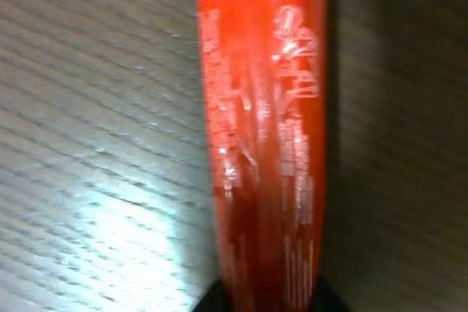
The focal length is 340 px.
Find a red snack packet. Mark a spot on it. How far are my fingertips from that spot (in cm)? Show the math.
Where the fingertips would meet: pixel (257, 308), depth: about 9.5 cm
Red snack packet: pixel (263, 32), depth: about 7.2 cm
Forward = object depth - fingertip depth = 7.2 - 9.5 = -2.3 cm
Right of the fingertips: about 0.1 cm
Down from the fingertips: about -6.7 cm
Distance = sqrt(forward^2 + right^2 + down^2) = sqrt((-2.3)^2 + 0.1^2 + (-6.7)^2) = 7.1 cm
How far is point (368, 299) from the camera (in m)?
0.10
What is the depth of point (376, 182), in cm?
9.1
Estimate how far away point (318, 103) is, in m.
0.07
